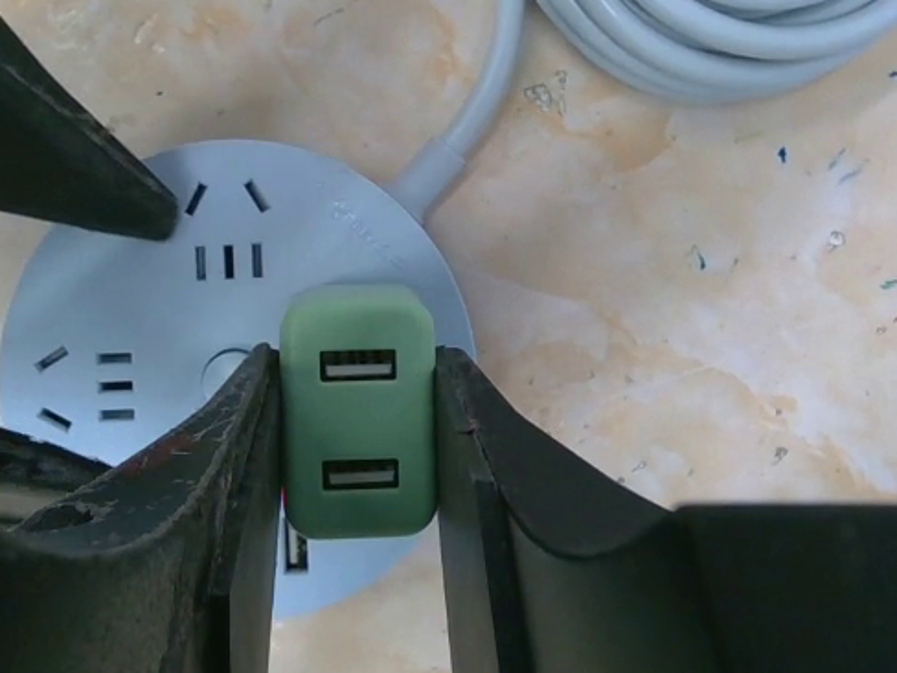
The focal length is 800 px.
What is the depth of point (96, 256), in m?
0.17
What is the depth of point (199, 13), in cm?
20.5
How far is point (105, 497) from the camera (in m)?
0.08
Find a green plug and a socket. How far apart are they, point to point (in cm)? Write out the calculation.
Green plug: at (359, 479), depth ≈ 13.0 cm
Socket: at (138, 319), depth ≈ 17.5 cm
Offset in the image plane ≈ 5.5 cm
Depth offset = 17.5 − 13.0 = 4.5 cm
Total distance = √(offset in the image plane² + depth offset²) = √(5.5² + 4.5²) = 7.1 cm
